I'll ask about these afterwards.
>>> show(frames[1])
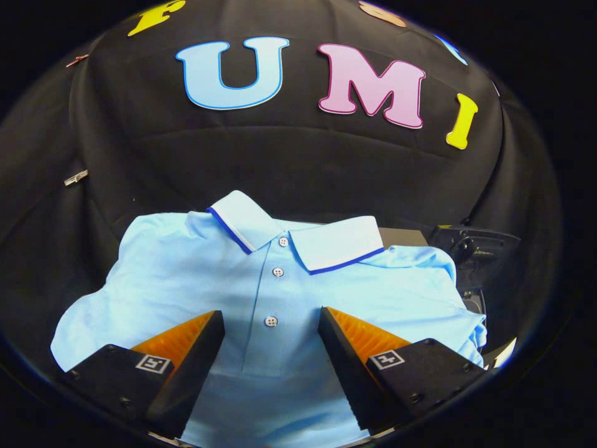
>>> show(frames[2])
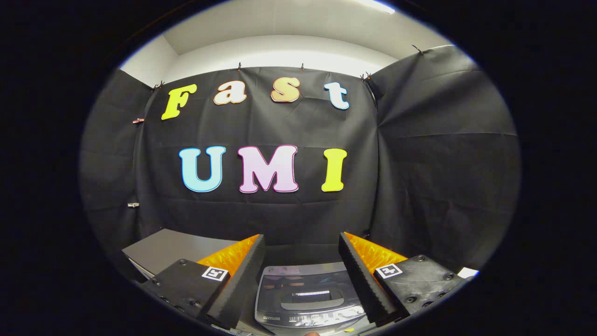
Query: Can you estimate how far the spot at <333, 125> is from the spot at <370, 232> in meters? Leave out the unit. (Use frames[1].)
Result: 0.510
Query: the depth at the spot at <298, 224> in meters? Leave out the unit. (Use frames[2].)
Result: 0.934
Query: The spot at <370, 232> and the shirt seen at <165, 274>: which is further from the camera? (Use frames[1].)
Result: spot at <370, 232>
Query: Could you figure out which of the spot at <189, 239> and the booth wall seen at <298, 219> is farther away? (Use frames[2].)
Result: booth wall seen at <298, 219>
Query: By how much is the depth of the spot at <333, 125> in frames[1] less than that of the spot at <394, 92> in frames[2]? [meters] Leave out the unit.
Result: 0.160
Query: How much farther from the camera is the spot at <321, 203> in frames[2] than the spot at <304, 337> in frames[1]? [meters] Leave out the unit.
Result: 0.834
